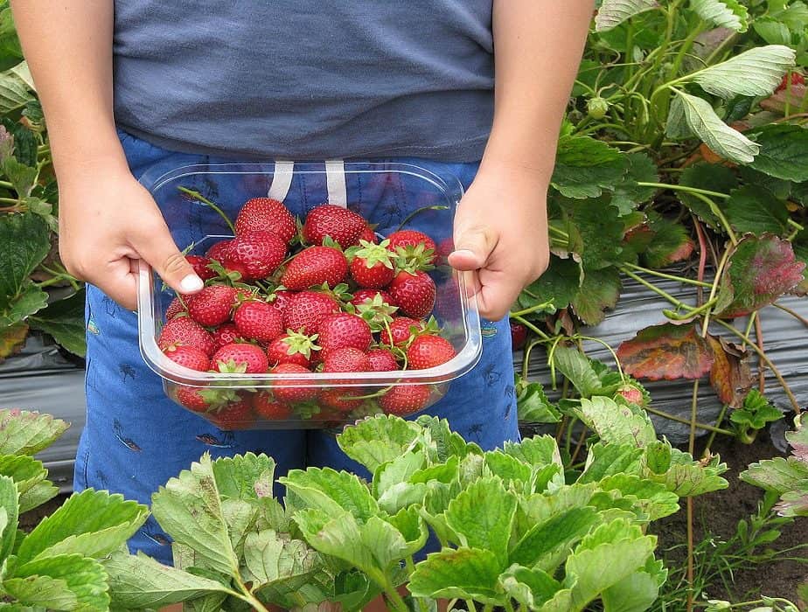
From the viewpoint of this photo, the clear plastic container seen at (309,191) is 89 cm away.
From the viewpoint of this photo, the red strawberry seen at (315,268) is 84 cm away.
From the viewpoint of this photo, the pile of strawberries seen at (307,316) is 82 cm away.
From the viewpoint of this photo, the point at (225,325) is 83 cm away.
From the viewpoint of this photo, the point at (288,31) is 83 cm away.
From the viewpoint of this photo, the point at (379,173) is 89 cm away.
